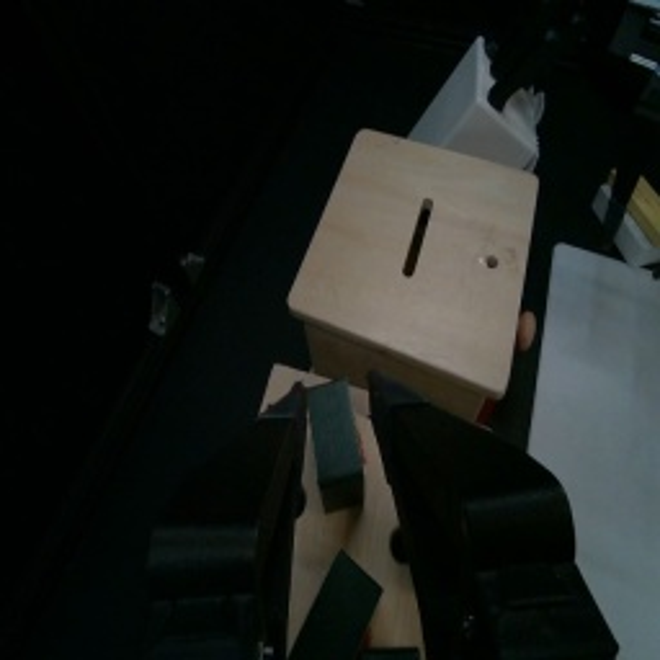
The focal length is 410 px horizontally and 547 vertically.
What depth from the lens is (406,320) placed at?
291 mm

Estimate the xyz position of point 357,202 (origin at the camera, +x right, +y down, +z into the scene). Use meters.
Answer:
(0.022, -0.084, 0.345)

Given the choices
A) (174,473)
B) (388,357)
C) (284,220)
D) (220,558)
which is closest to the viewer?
(220,558)

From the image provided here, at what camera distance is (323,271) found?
0.316 m

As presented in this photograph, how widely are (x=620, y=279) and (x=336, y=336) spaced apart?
325mm

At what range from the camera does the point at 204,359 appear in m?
0.431

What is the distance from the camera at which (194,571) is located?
0.226 ft

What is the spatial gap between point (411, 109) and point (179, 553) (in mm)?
576

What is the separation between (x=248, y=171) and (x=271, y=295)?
0.140 metres

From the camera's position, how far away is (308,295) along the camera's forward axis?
1.010 ft

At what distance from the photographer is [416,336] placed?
0.285m

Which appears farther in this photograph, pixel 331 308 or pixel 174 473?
pixel 174 473

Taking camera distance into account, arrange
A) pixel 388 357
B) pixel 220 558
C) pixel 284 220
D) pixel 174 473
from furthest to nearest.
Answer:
pixel 284 220
pixel 174 473
pixel 388 357
pixel 220 558

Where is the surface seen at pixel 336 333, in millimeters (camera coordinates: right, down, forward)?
(4, 0, 296)

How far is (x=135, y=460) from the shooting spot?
0.393 m

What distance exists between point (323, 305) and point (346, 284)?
22 mm

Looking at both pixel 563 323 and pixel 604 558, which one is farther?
pixel 563 323

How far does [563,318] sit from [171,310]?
41.4cm

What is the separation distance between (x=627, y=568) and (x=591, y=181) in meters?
0.333

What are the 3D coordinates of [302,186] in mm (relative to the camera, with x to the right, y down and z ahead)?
(-37, -141, 521)

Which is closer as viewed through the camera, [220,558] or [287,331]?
[220,558]

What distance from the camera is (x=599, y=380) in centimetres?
38.1

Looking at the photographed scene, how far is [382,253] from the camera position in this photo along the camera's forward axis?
12.52 inches
